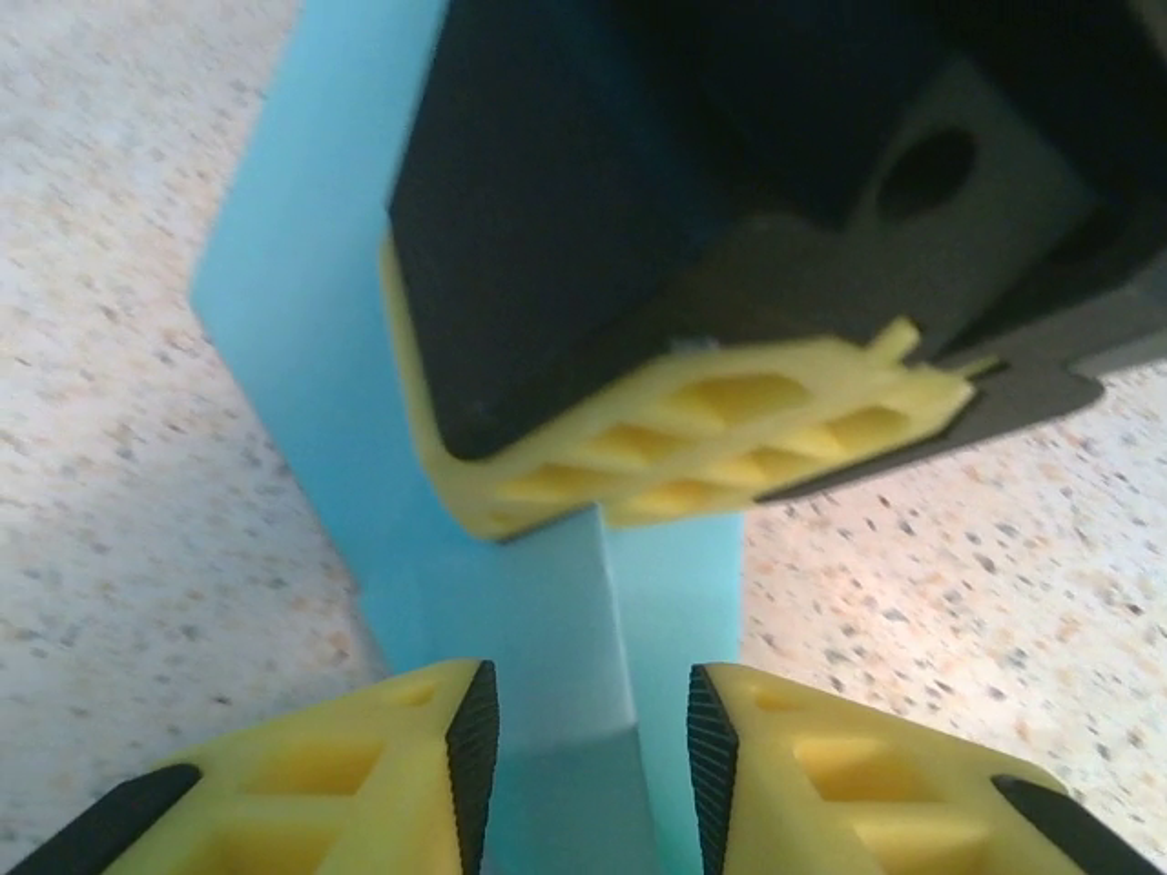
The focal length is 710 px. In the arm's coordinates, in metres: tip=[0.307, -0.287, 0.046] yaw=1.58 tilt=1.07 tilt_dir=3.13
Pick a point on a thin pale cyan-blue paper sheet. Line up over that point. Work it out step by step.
Thin pale cyan-blue paper sheet: at (593, 618)
Where the gripper would land: (592, 713)
Gap right in the picture ≈ 0.000 m
Gap up in the picture ≈ 0.011 m
Picture right, in the arm's axes = (cos(yaw), sin(yaw)) = (cos(1.58), sin(1.58)) = (-0.009, 1.000)
Picture up, in the arm's axes = (-sin(yaw), cos(yaw)) = (-1.000, -0.009)
Move = gap right × picture right + gap up × picture up = 0.000 × (-0.009, 1.000) + 0.011 × (-1.000, -0.009) = (-0.011, 0.000) m
Target = tip + move = (0.307, -0.287) + (-0.011, 0.000) = (0.296, -0.287) m
Length of the move = √((-0.011)² + 0.000²) = 0.011 m
Lined up before moving (within 0.02 m)? 0.011 < 0.02, so yes
